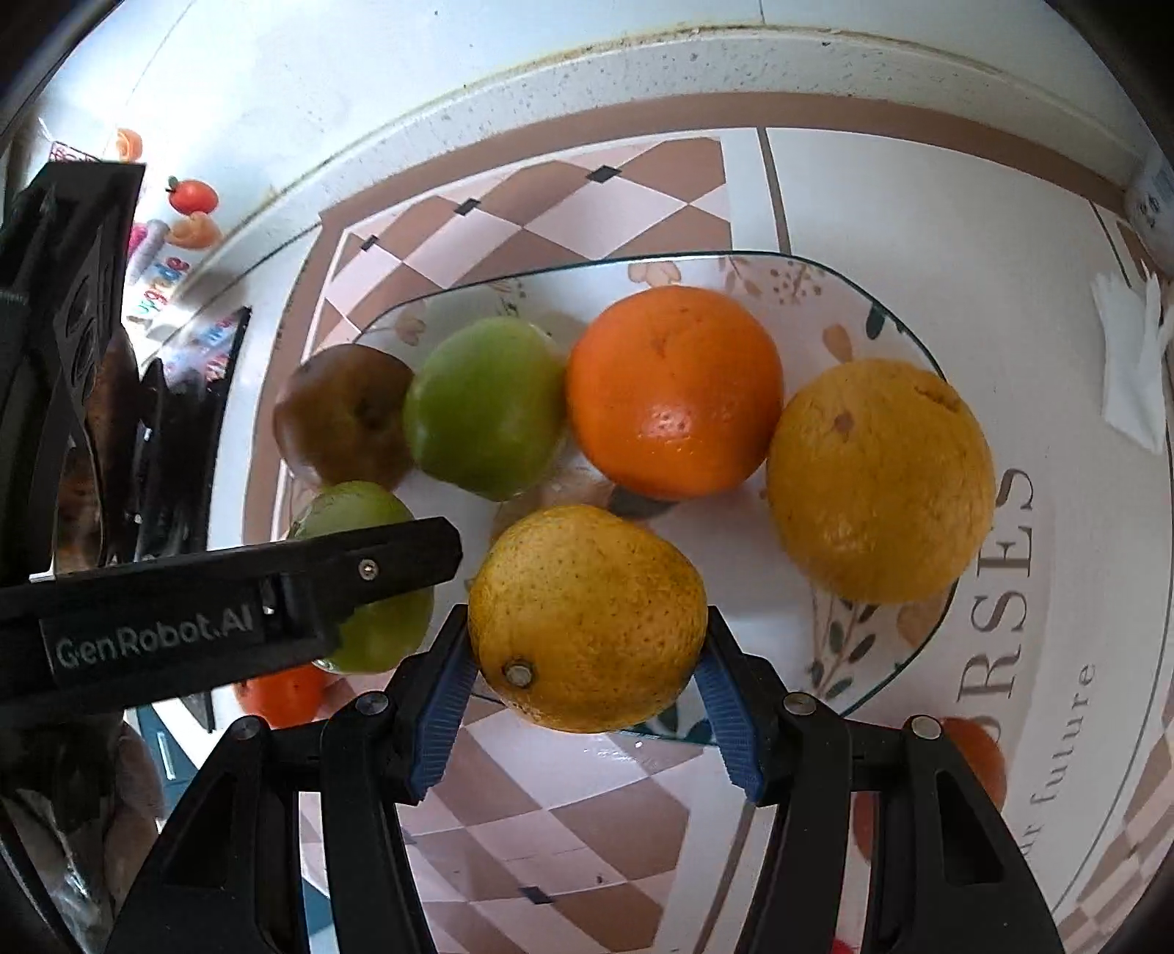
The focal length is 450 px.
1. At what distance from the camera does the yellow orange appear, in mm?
75 mm
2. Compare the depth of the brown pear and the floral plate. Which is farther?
The brown pear
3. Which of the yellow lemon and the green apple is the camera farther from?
The green apple
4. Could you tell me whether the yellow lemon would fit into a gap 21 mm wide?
Nope
